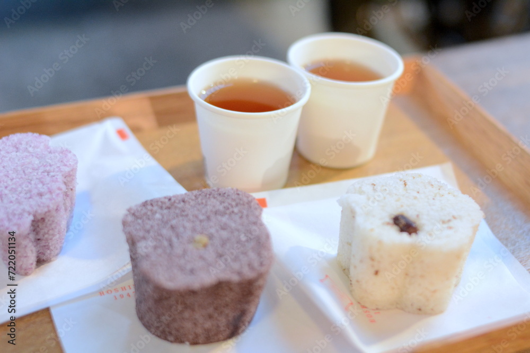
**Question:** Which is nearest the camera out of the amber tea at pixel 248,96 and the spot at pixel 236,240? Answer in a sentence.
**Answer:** Comparing how far the amber tea at pixel 248,96 and the spot at pixel 236,240 are from the camera, the nearer is the spot at pixel 236,240.

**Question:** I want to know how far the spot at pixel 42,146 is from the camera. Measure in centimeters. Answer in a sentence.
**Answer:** The camera is separated from the spot at pixel 42,146 by 36.0 centimeters.

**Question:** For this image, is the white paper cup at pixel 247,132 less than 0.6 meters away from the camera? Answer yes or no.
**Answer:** Yes.

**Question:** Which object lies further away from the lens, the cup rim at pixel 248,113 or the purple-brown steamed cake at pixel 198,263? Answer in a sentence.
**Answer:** When the cup rim at pixel 248,113 and the purple-brown steamed cake at pixel 198,263 are compared by camera distance, the farther is the cup rim.

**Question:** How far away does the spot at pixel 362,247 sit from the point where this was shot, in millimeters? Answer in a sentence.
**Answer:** The distance from the camera to the spot at pixel 362,247 is 321 millimeters.

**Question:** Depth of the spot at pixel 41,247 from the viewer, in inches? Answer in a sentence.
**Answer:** The spot at pixel 41,247 lies at roughly 13.3 inches from the camera.

